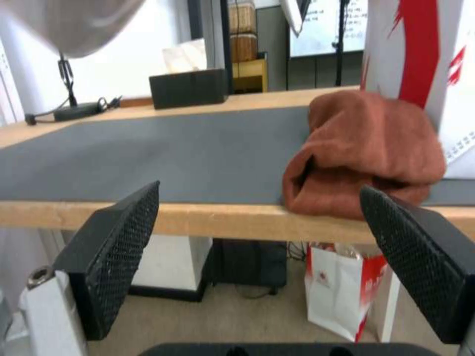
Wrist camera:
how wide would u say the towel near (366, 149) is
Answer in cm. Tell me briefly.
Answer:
Somewhere near 11.5 cm.
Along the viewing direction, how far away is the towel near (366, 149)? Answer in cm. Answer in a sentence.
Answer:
Its depth is about 18.6 cm.
